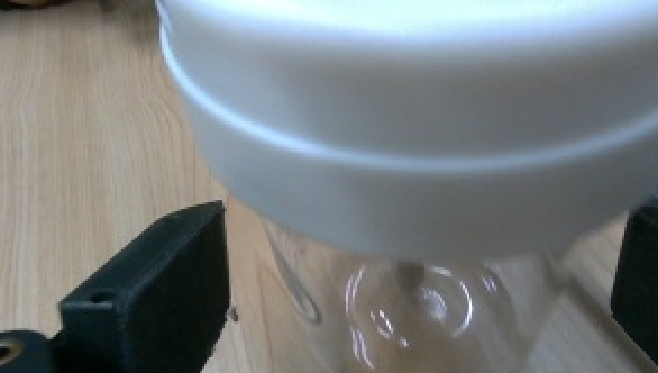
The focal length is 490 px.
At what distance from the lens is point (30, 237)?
0.19 meters

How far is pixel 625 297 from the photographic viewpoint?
0.275ft

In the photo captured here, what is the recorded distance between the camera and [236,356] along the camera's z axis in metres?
0.15

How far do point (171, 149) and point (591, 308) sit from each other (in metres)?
0.17

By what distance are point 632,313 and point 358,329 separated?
2.97 inches

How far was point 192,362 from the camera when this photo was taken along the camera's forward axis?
0.08 meters

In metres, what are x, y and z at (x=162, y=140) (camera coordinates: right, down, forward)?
(-0.071, -0.020, 0.219)

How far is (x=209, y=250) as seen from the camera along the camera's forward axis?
0.278 ft

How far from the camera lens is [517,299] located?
0.473ft

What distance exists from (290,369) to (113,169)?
0.12 meters

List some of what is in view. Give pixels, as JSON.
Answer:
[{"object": "wide white lid", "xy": [448, 86]}]

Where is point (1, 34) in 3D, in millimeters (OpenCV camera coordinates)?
(-187, -87, 300)

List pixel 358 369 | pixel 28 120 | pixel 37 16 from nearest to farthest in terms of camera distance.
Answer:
pixel 358 369 < pixel 28 120 < pixel 37 16

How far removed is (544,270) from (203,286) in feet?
0.38

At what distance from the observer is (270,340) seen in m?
0.15

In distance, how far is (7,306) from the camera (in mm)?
168

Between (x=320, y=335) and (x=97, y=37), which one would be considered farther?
(x=97, y=37)

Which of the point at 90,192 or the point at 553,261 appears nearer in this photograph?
the point at 553,261
